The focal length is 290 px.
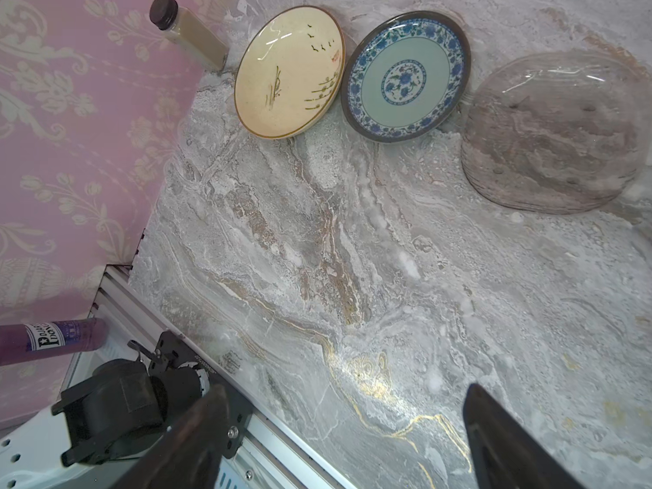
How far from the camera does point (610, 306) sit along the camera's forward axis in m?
0.236

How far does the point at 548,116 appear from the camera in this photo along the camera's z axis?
0.889ft

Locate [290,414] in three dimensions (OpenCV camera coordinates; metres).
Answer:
(-0.041, 0.194, 0.369)

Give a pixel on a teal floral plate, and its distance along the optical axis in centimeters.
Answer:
(406, 74), 34.2 centimeters

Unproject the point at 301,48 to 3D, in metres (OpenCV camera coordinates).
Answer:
(-0.034, -0.266, 0.418)

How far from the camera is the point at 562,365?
0.248m

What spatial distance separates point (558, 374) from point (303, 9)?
0.490 meters

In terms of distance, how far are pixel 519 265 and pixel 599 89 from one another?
169 millimetres

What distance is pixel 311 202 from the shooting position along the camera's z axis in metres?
0.389

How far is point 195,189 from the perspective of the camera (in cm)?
49.7

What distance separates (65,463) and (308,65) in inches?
19.37

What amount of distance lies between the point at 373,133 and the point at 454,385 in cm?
27.1

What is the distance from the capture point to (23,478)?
28.5 cm

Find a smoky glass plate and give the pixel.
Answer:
(557,131)

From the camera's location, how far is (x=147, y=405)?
32.9cm

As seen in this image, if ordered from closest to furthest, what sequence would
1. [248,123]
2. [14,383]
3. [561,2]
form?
[561,2], [248,123], [14,383]

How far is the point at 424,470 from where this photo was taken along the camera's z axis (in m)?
0.292

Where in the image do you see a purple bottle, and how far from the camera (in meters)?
(13, 344), 0.454 meters

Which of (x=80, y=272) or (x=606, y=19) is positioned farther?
(x=80, y=272)

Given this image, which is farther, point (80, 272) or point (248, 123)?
point (80, 272)
